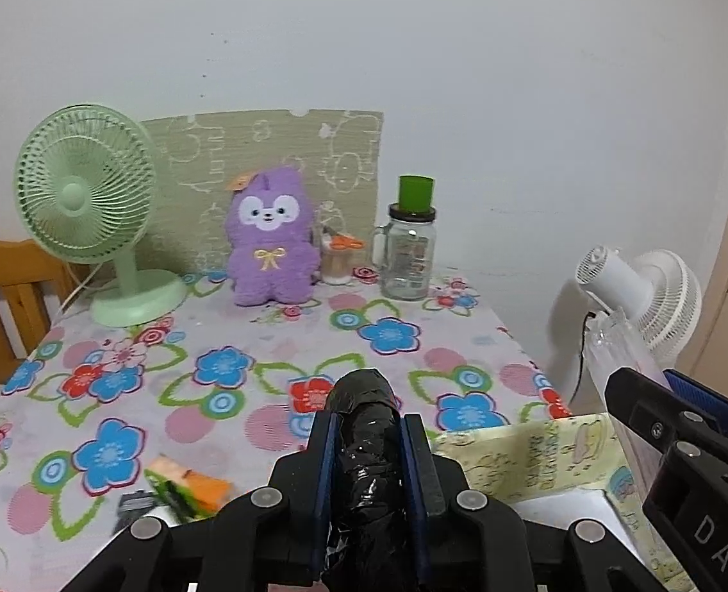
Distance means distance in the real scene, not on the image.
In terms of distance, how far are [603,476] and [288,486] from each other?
12.77 inches

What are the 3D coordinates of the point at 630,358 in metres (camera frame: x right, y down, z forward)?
(0.117, 0.026, 0.142)

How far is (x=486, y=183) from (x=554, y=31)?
0.360 meters

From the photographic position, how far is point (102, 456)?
301 mm

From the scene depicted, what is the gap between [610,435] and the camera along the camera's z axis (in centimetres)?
25.6

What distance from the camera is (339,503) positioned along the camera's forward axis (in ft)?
0.284

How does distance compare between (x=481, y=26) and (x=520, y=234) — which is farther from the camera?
(x=520, y=234)

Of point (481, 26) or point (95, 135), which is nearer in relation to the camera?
point (95, 135)

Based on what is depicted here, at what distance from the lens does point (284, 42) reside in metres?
0.544

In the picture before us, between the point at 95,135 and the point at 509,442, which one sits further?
the point at 95,135

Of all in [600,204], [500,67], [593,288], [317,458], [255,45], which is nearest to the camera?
[317,458]

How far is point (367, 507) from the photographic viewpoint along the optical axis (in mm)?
83

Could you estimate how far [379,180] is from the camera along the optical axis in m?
0.678

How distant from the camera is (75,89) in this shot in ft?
1.613

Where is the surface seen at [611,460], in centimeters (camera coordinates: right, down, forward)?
(21.4, 13.8, 26.9)

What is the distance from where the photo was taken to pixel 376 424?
110 mm

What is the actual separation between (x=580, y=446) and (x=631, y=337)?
6.08 inches

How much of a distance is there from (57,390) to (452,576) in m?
0.506

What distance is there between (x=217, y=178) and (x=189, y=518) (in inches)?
21.68

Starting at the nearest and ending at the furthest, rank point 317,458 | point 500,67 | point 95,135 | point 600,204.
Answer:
point 317,458
point 95,135
point 500,67
point 600,204

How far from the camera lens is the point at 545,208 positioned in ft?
2.450

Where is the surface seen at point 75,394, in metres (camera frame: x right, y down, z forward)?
(-0.345, 0.112, 0.369)

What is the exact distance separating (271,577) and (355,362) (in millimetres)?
413
